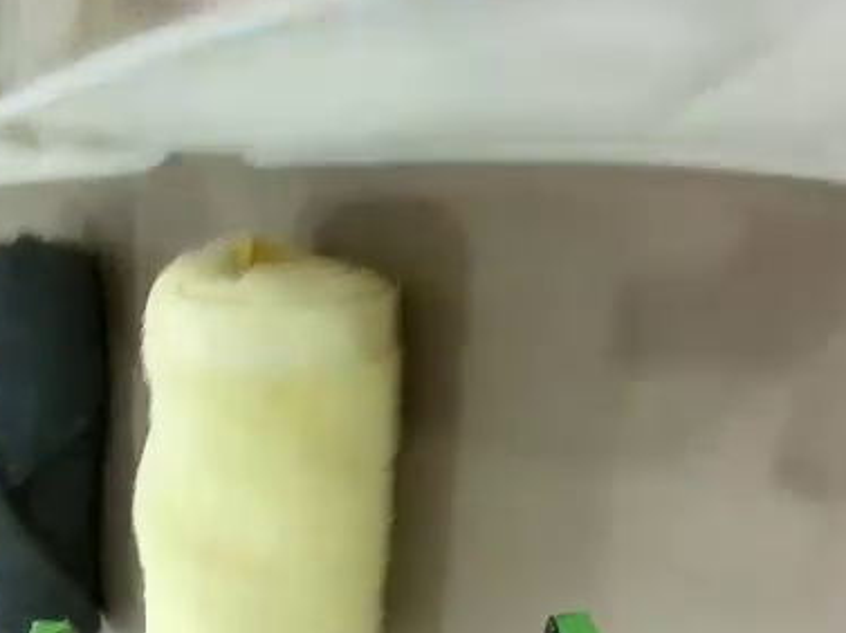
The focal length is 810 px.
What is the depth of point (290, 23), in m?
0.123
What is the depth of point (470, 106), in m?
0.164
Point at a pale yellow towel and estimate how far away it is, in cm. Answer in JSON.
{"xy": [263, 555], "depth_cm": 23.5}
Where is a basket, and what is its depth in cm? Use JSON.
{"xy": [618, 93], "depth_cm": 13.5}
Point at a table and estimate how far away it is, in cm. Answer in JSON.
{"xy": [730, 396], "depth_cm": 19.2}
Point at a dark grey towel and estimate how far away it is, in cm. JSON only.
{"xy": [23, 443], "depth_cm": 35.8}
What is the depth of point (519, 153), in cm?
21.3
